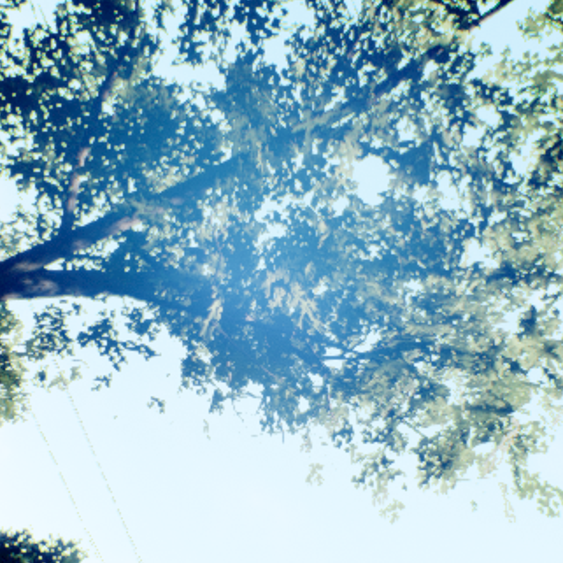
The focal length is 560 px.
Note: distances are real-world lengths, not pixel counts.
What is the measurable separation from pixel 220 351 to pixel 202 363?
3.27 metres

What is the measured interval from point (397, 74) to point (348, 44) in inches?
44.8

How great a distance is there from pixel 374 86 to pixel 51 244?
5428 millimetres

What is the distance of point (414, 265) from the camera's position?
25.8ft

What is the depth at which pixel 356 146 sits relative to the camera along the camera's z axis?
22.3 feet

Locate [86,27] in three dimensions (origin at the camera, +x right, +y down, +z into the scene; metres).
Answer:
(-1.83, -2.31, 5.62)

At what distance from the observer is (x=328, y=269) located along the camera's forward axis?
1235cm

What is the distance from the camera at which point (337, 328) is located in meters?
11.1

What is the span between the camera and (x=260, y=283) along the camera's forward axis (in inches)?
239

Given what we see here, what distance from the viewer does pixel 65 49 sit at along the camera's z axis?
6.69 m

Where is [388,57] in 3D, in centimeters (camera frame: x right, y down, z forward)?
(152, -312, 865)

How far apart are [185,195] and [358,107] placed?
11.9 feet

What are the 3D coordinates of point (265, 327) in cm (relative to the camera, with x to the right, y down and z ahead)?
(-28, 84, 950)

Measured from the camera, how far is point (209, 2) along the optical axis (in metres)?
7.49

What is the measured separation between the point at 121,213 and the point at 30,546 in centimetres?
7671

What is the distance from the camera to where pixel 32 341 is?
2942cm

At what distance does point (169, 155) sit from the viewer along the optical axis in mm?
8515
